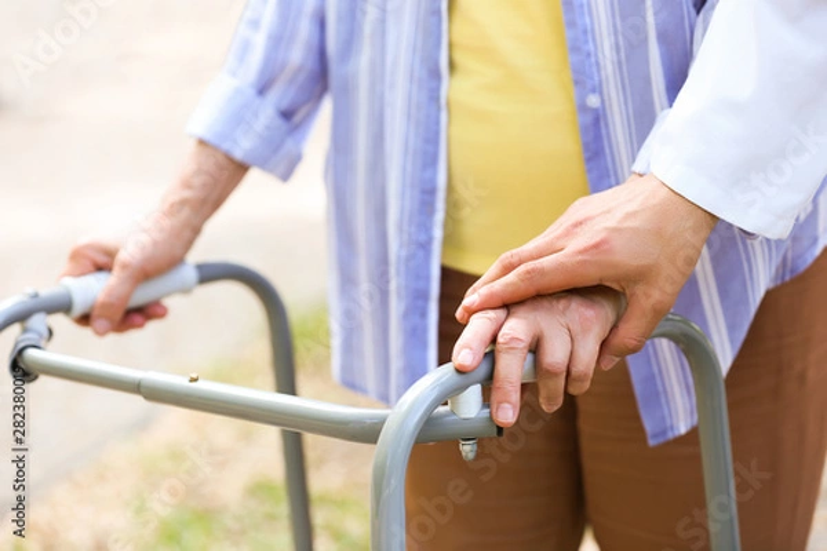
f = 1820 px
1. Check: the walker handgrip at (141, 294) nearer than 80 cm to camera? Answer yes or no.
no
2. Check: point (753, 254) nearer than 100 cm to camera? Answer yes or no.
no
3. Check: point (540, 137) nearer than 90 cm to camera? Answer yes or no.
no
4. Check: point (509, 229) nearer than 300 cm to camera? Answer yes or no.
yes
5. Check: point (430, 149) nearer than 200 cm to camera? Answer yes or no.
yes
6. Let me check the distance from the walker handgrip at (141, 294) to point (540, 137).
0.38 m
